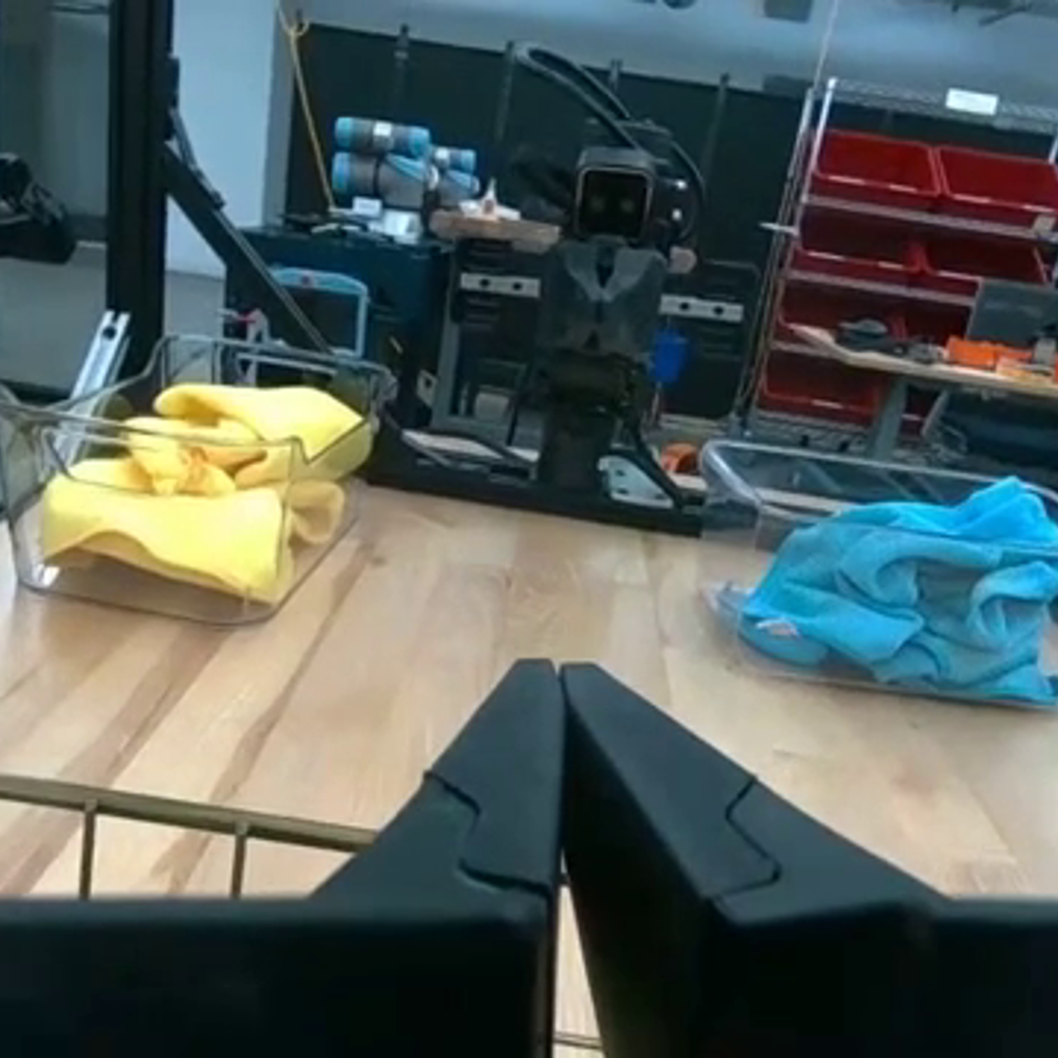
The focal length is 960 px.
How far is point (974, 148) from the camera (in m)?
3.667
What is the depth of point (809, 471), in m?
0.635
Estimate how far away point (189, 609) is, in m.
0.509
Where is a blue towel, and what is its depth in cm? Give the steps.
Pixel: (909, 589)
Edges: (885, 684), (903, 502)
Size in pixels = sqrt((903 - 885)^2 + (684 - 502)^2) = 183 px
True size: about 10.7 cm
Distance from the camera = focal length * true size / size in pixels = 960 * 10.7 / 183 = 56.1 cm
